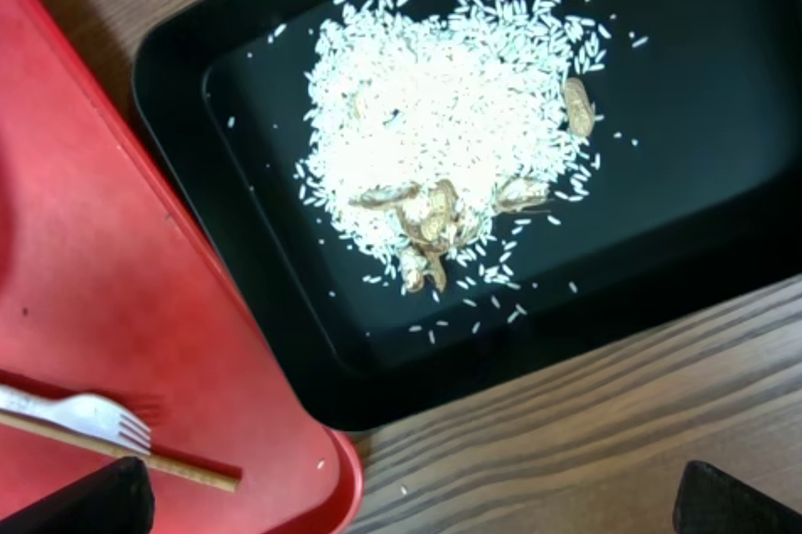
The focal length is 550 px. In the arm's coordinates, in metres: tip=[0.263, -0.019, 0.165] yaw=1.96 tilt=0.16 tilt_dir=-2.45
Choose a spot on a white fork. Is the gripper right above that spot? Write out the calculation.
White fork: pixel (86, 413)
Going straight down, the gripper lands at: (432, 262)
Gap right in the image ≈ -0.187 m
Gap up in the image ≈ -0.090 m
Image right, in the arm's axes = (cos(yaw), sin(yaw)) = (cos(1.96), sin(1.96)) = (-0.379, 0.925)
Image up, in the arm's axes = (-sin(yaw), cos(yaw)) = (-0.925, -0.379)
Move = gap right × image right + gap up × image up = -0.187 × (-0.379, 0.925) + (-0.090) × (-0.925, -0.379) = (0.154, -0.139) m
Goal = tip + move = (0.263, -0.019) + (0.154, -0.139) = (0.417, -0.158) m
Length of the move = √(0.154² + (-0.139)²) = 0.207 m
Lined up (within 0.02 m)? 0.207 ≥ 0.02, so no
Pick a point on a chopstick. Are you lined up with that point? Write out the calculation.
Chopstick: pixel (169, 465)
Going straight down, the gripper lands at: (432, 262)
Gap right in the image ≈ -0.146 m
Gap up in the image ≈ -0.123 m
Image right, in the arm's axes = (cos(yaw), sin(yaw)) = (cos(1.96), sin(1.96)) = (-0.379, 0.925)
Image up, in the arm's axes = (-sin(yaw), cos(yaw)) = (-0.925, -0.379)
Move = gap right × image right + gap up × image up = -0.146 × (-0.379, 0.925) + (-0.123) × (-0.925, -0.379) = (0.169, -0.088) m
Goal = tip + move = (0.263, -0.019) + (0.169, -0.088) = (0.432, -0.107) m
Length of the move = √(0.169² + (-0.088)²) = 0.191 m
Lined up (within 0.02 m)? 0.191 ≥ 0.02, so no
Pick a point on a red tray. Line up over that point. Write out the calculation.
Red tray: pixel (98, 309)
Going straight down, the gripper lands at: (432, 262)
Gap right in the image ≈ -0.174 m
Gap up in the image ≈ -0.030 m
Image right, in the arm's axes = (cos(yaw), sin(yaw)) = (cos(1.96), sin(1.96)) = (-0.379, 0.925)
Image up, in the arm's axes = (-sin(yaw), cos(yaw)) = (-0.925, -0.379)
Move = gap right × image right + gap up × image up = -0.174 × (-0.379, 0.925) + (-0.030) × (-0.925, -0.379) = (0.094, -0.150) m
Goal = tip + move = (0.263, -0.019) + (0.094, -0.150) = (0.357, -0.169) m
Length of the move = √(0.094² + (-0.150)²) = 0.177 m
Lined up already (within 0.02 m)? 0.177 ≥ 0.02, so no
